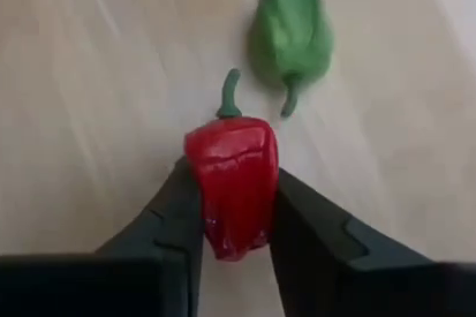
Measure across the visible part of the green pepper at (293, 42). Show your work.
Physical size ~ 2.9 cm
Endpoints: (248, 54), (332, 32)
Apparent size = sqrt((332 - 248)**2 + (54 - 32)**2) = 87 px
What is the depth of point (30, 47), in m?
0.125
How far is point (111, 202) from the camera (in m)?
0.119
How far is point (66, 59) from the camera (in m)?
0.125
